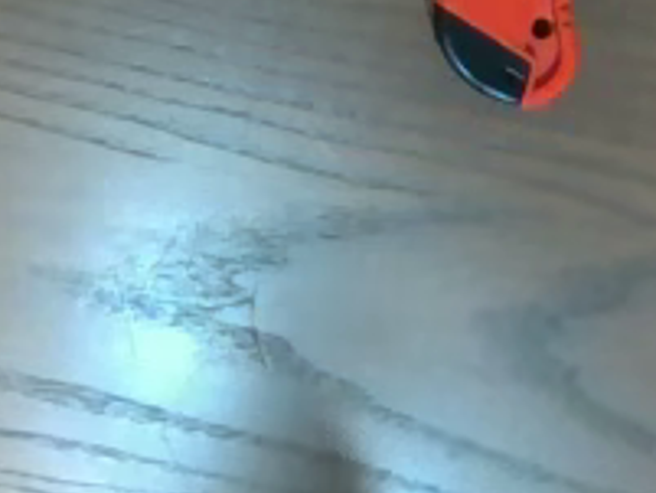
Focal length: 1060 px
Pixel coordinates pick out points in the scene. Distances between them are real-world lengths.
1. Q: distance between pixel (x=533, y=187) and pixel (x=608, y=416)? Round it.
0.07 metres
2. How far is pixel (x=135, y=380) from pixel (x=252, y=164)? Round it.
0.07 metres
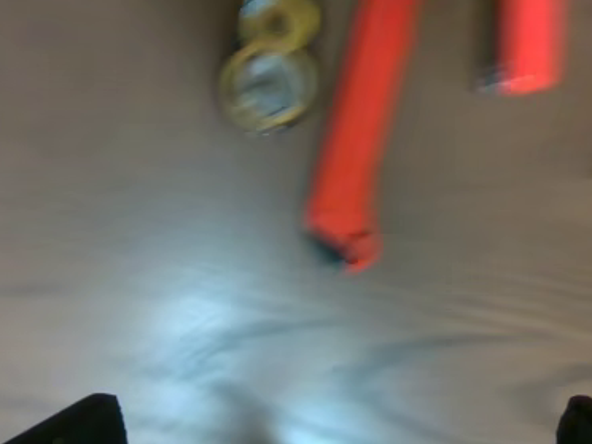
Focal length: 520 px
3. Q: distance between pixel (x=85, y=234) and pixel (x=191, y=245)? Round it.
0.05 metres
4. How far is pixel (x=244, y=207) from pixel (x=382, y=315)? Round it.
0.10 metres
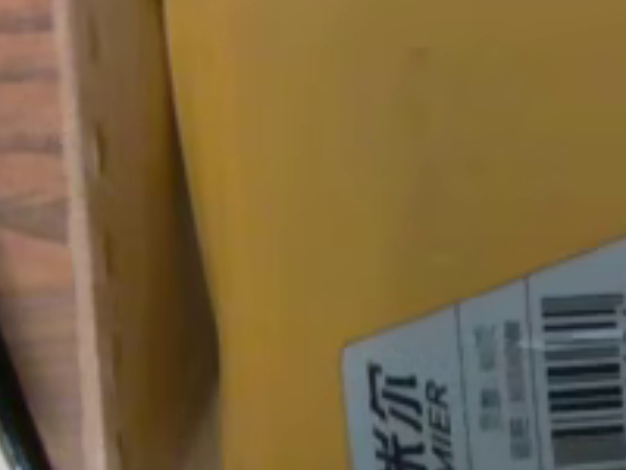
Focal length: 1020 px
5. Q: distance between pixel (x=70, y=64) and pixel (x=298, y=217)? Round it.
0.04 metres
